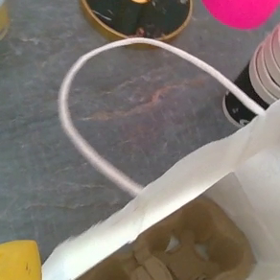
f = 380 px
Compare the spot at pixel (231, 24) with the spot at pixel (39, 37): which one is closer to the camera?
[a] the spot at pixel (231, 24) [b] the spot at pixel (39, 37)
[a] the spot at pixel (231, 24)
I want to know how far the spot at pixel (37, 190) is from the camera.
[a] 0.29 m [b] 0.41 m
[b] 0.41 m
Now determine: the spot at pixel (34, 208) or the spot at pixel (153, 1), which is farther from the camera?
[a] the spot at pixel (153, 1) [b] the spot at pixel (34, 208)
[a] the spot at pixel (153, 1)
